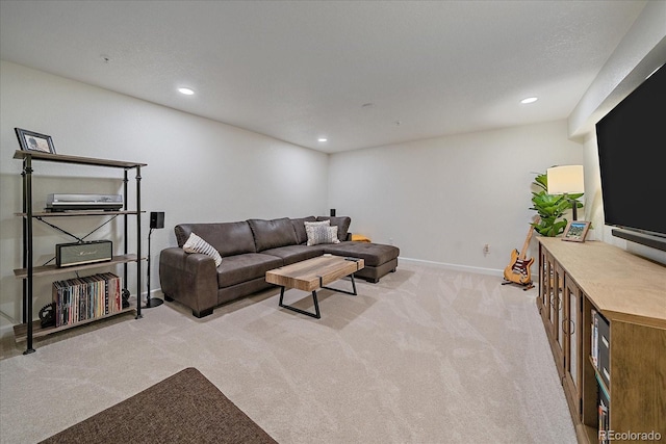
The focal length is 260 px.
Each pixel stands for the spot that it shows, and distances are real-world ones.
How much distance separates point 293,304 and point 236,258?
3.32 feet

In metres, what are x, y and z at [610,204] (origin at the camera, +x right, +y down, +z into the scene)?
(2.18, -0.14, 2.04)

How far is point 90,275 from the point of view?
276 centimetres

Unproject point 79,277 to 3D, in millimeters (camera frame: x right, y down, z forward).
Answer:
(-2611, 568, 2674)

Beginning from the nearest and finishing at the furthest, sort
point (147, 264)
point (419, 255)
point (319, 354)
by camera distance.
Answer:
point (319, 354), point (147, 264), point (419, 255)

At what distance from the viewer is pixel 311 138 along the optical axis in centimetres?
485

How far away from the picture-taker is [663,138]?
4.28 feet

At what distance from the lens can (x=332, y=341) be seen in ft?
7.18

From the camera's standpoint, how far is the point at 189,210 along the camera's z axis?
3604 mm

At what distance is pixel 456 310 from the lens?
2.82 meters

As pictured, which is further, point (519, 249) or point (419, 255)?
point (419, 255)

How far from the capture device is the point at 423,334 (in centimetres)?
231

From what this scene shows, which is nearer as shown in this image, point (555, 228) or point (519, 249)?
point (555, 228)

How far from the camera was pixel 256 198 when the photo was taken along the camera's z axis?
454 cm

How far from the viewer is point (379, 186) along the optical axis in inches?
213

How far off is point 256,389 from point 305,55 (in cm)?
252

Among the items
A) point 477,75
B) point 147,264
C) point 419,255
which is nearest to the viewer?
point 477,75

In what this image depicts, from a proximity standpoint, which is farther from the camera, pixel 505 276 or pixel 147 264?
pixel 505 276

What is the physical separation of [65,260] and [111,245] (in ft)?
1.14

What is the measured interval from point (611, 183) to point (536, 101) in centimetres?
161

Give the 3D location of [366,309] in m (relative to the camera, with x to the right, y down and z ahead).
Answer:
(0.37, 0.96, 2.85)

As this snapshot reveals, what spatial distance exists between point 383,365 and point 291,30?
2.49m

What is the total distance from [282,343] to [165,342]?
979mm
